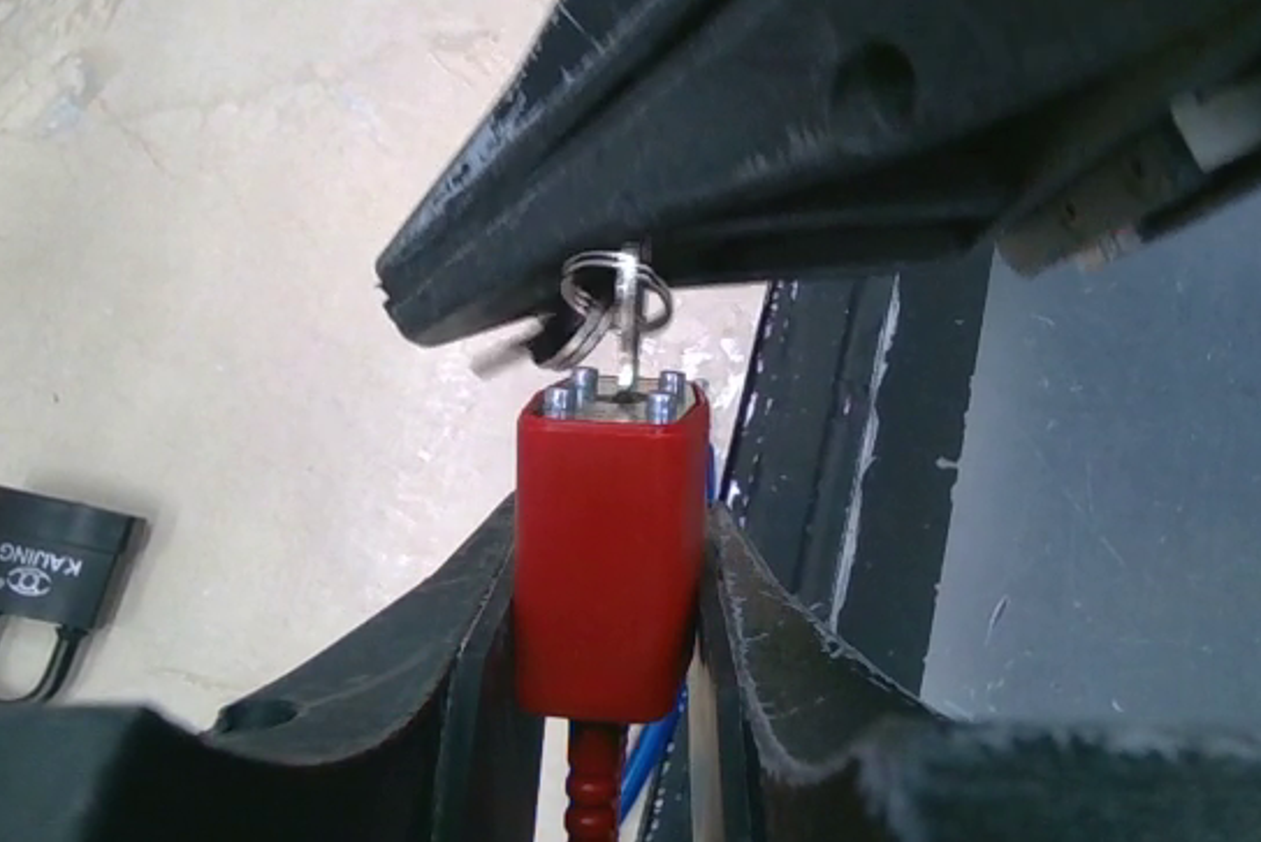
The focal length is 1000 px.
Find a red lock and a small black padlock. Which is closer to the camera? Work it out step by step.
Red lock: at (606, 451), depth: about 9.4 cm
Small black padlock: at (47, 567), depth: about 39.6 cm
Comparison: 9.4 < 39.6
Answer: red lock
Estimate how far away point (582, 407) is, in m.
0.100
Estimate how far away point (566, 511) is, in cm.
9.5
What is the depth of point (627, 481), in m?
0.094
